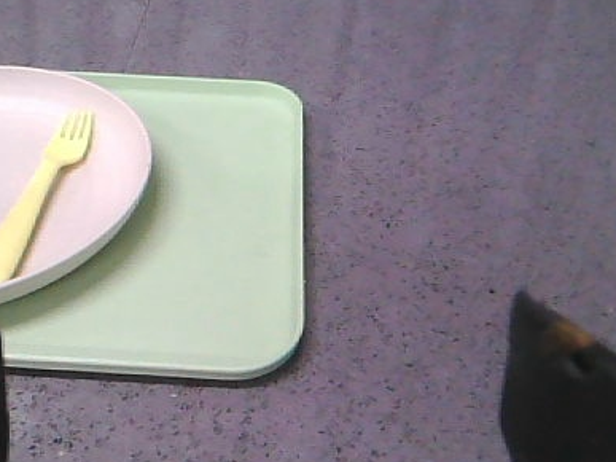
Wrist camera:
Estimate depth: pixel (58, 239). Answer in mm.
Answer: 429
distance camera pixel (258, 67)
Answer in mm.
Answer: 600
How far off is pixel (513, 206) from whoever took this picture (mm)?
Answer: 488
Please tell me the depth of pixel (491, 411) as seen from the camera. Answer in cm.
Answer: 37.2
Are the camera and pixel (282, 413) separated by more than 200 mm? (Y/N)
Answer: Y.
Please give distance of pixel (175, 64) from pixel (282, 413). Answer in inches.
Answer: 12.9
